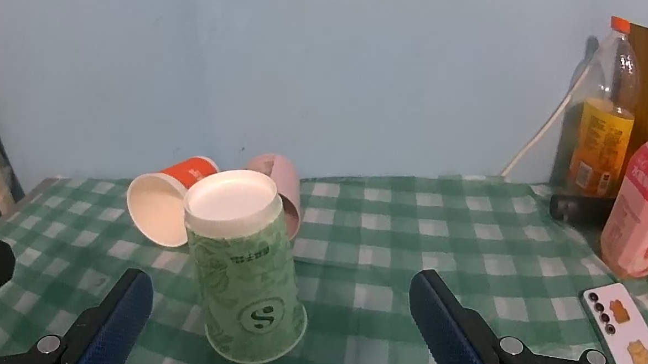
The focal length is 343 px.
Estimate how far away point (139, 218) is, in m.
0.374
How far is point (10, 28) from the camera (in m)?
0.417
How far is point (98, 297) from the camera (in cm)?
29.8
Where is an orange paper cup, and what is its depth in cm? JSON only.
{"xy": [169, 205], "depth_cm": 38.2}
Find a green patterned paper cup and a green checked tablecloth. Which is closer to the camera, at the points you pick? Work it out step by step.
Green patterned paper cup: at (248, 271), depth ≈ 20.0 cm
Green checked tablecloth: at (407, 243), depth ≈ 34.7 cm
Compare the depths: 20.0 < 34.7
Closer: green patterned paper cup
